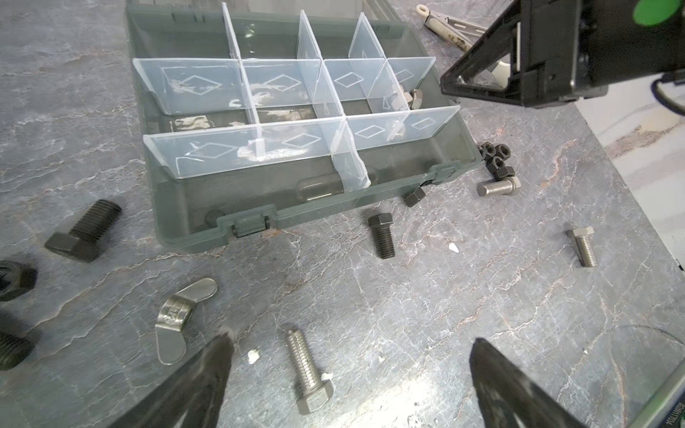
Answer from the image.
- If the gripper traveled in a straight line from the camera to each object, which trip would be longer, the black nut at pixel (503, 152) or the black screw at pixel (379, 222)?
Options: the black nut | the black screw
- the black nut
- If I'm looking into the lens and want the large black bolt at pixel (75, 245) moved next to the black screw at pixel (379, 222), do I move it to my left or right?
Options: right | left
- left
- Turn this picture upside down. Is the black screw at pixel (379, 222) then on the right or left of the large black bolt at pixel (75, 245)?
Options: left | right
- left
